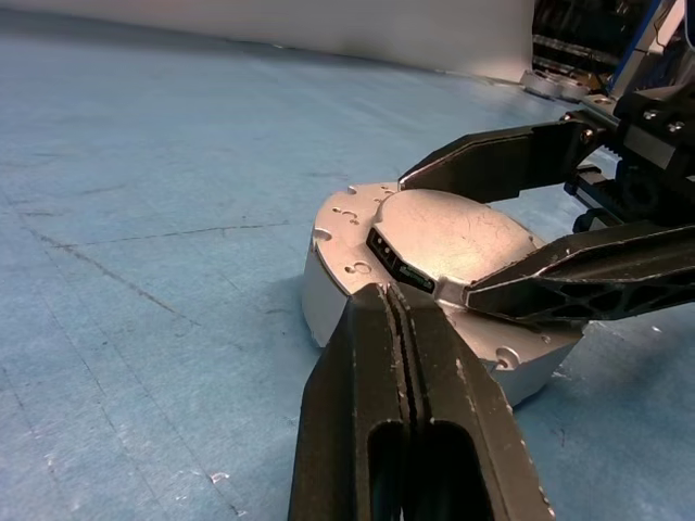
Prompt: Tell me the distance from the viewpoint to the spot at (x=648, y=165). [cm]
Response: about 14 centimeters

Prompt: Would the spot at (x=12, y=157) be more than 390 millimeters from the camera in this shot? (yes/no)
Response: no

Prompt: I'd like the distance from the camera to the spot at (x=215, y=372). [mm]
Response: about 127 millimeters

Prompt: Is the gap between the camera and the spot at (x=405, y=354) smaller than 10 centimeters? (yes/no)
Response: yes

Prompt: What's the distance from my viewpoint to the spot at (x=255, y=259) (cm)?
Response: about 18 centimeters

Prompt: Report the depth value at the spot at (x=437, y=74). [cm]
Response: about 90 centimeters

